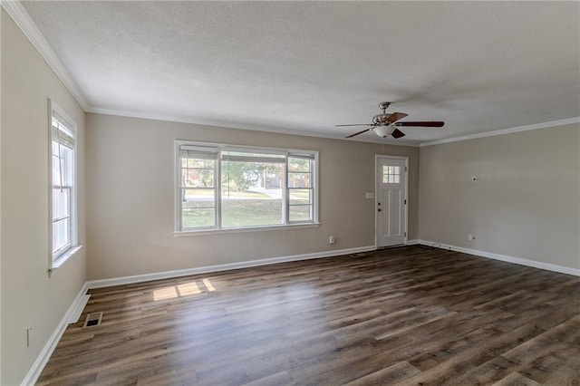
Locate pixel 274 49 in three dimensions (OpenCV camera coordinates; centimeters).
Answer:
(-13, -116, 229)

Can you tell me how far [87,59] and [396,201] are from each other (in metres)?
6.18

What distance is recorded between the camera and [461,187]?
20.0 ft

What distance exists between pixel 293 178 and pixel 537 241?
14.6 ft

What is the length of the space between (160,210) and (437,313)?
13.0ft

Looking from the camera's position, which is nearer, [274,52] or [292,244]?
[274,52]

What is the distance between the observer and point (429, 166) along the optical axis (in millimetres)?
6797

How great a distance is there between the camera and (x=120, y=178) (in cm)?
408

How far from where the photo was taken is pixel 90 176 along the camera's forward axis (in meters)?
3.90

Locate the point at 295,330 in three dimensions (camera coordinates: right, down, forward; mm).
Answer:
(58, 1357, 2801)

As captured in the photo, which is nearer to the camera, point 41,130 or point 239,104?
point 41,130

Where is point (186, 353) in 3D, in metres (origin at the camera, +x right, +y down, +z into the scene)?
(-0.88, 1.36, 2.40)

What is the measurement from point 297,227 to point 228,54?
3654 mm

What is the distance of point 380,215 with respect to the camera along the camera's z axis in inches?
254

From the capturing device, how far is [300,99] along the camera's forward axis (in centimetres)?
355

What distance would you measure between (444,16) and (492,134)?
474 cm

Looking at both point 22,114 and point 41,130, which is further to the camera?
point 41,130

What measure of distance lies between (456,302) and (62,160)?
4.82 metres

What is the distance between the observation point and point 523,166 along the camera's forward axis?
5.12 m

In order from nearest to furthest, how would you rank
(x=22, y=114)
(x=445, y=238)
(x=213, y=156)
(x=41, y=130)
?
(x=22, y=114)
(x=41, y=130)
(x=213, y=156)
(x=445, y=238)

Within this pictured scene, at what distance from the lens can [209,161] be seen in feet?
15.4

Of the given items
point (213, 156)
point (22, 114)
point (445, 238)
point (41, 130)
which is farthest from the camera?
point (445, 238)

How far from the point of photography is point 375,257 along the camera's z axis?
224 inches
